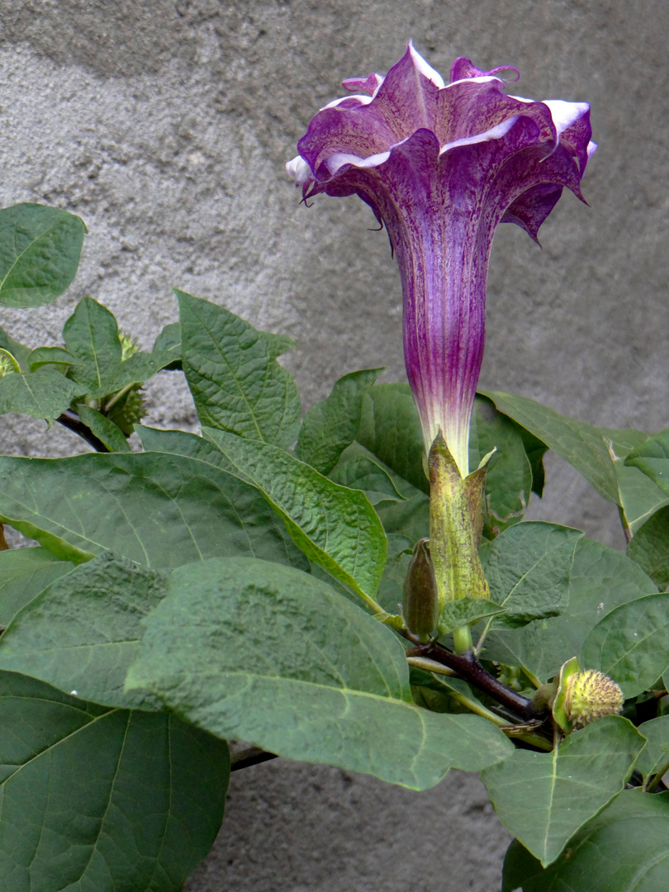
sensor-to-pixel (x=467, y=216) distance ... 43.4 cm.
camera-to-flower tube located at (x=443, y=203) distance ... 43.0 cm.
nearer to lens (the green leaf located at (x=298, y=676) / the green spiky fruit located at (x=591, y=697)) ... The green leaf.
